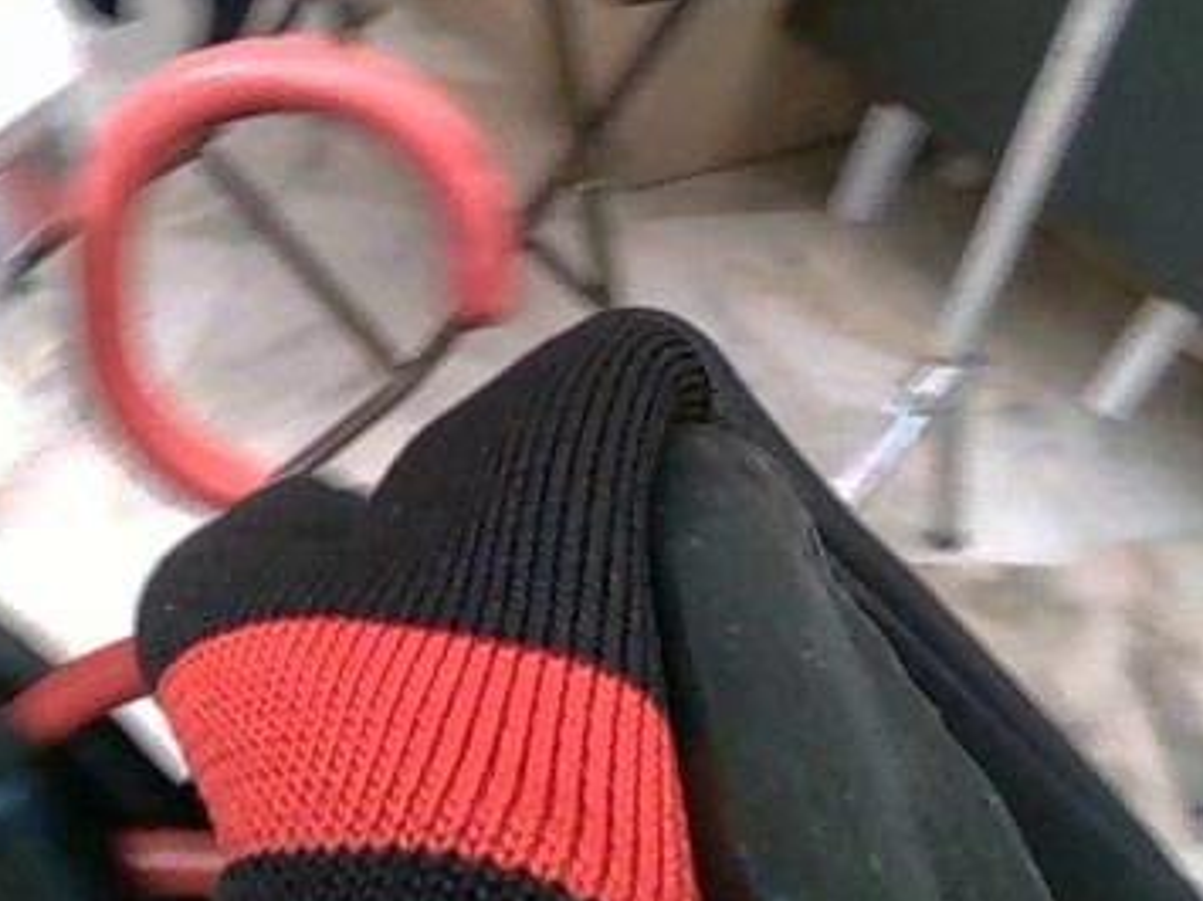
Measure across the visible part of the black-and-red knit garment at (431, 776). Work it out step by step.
Real span ~ 2.3 cm
Endpoints: (201, 781), (675, 771)
Span in the image = sqrt((675 - 201)**2 + (781 - 771)**2) = 474 px
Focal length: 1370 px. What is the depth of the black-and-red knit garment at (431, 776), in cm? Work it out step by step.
Distance = focal length * real span / span in the image = 1370 * 2.3 / 474 = 6.6 cm
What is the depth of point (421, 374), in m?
1.11
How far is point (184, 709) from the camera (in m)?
0.07
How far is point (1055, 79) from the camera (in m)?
0.87
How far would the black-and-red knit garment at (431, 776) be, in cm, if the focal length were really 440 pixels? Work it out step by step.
Distance = focal length * real span / span in the image = 440 * 2.3 / 474 = 2.1 cm
